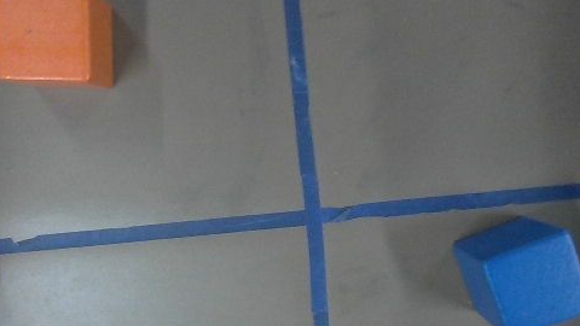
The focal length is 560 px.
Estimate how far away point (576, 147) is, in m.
0.34
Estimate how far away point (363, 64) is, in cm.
33.7
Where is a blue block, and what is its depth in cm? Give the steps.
Position in the image: (520, 267)
Edge pixels: (471, 295), (577, 256)
Apparent span = sqrt((577 - 471)**2 + (295 - 256)**2) = 113 px
True span ~ 6.3 cm
Distance = focal length * true span / apparent span = 560 * 6.3 / 113 = 31.2 cm
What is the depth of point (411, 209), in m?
0.35
